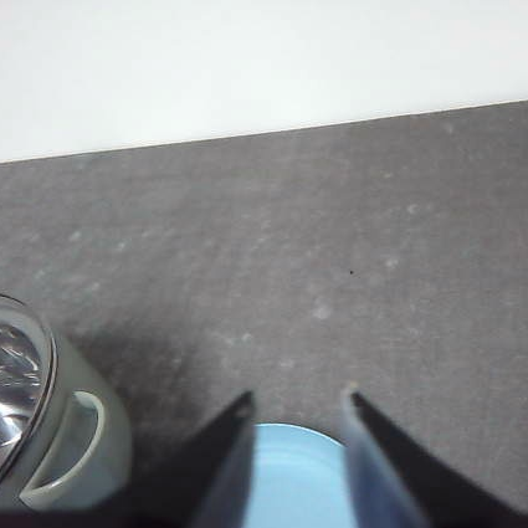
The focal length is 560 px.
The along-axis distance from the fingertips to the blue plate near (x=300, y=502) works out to 20.4 centimetres.
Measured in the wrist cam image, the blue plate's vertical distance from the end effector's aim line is 20.9 centimetres down.
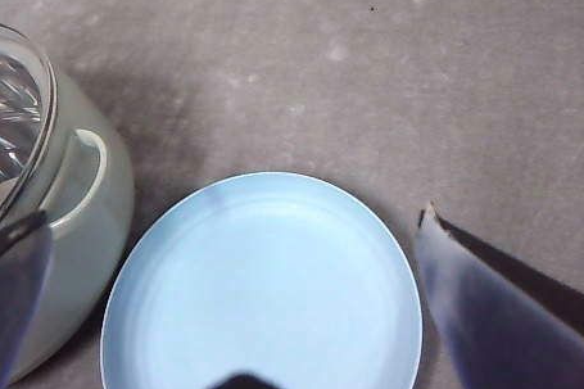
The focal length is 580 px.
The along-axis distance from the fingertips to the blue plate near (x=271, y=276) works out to 20.5 centimetres.
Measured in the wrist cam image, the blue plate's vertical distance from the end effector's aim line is 16.8 centimetres down.
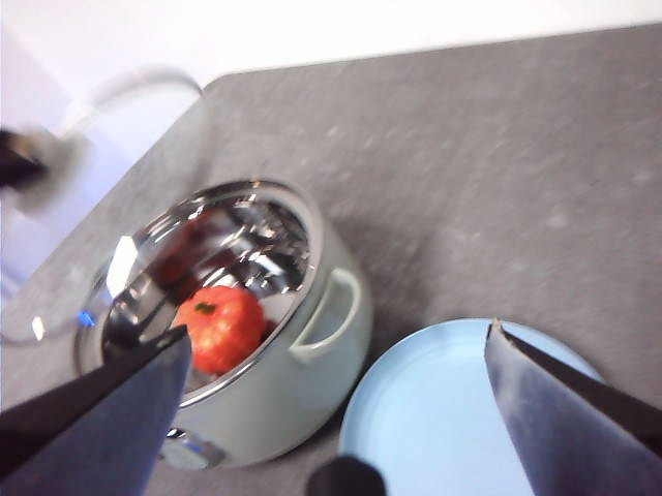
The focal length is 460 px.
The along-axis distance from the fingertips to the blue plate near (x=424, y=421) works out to 18.2 centimetres.
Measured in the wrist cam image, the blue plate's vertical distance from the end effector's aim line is 19.2 centimetres down.
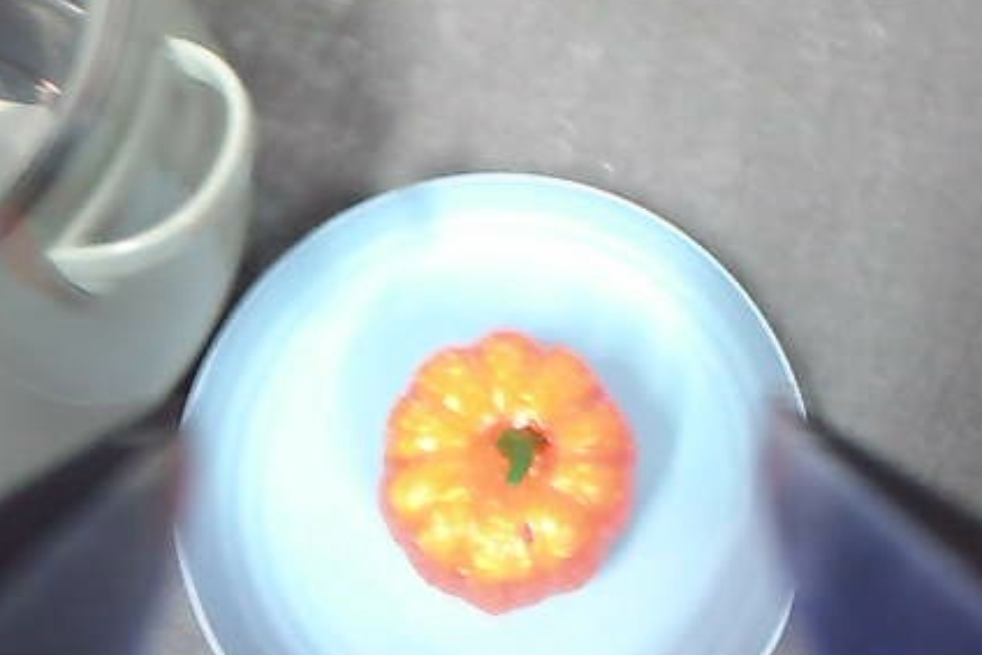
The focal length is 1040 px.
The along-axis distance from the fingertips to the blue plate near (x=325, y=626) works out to 14.4 centimetres.
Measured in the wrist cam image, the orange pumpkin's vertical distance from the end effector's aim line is 9.3 centimetres down.
